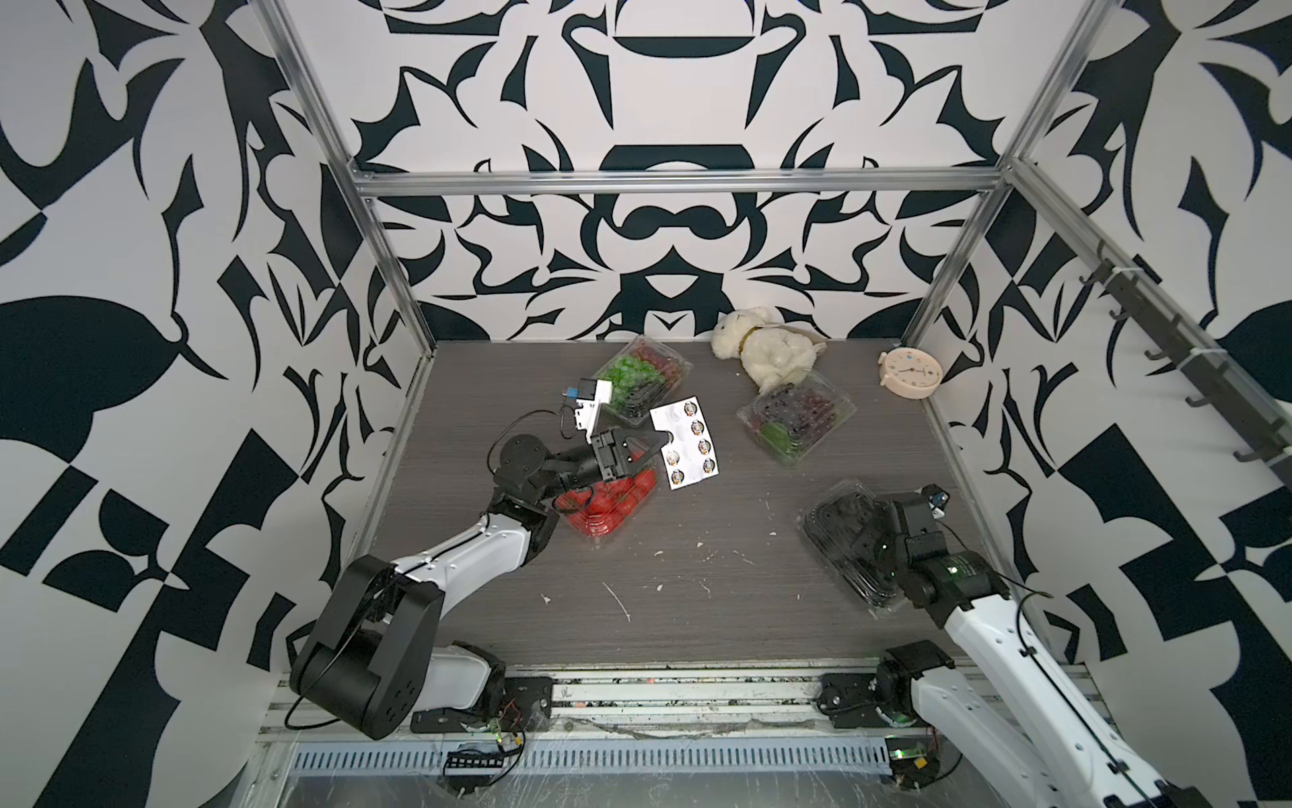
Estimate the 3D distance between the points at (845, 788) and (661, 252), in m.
0.960
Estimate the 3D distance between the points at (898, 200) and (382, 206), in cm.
100.5
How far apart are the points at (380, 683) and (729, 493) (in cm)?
67.4
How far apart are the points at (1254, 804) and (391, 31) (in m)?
1.489
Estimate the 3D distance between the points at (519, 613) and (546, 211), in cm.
74.6
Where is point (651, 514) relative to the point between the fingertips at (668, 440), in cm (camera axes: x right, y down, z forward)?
-2.2, 16.0, 23.9
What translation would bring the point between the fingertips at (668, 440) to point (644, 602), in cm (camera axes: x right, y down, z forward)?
-3.4, 28.5, 14.3
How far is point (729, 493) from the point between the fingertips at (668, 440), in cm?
32.2
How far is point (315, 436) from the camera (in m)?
0.871
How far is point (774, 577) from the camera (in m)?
0.880
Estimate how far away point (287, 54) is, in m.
0.770
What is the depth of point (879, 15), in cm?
76.3
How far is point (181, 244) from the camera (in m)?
0.606
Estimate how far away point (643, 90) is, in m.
0.841
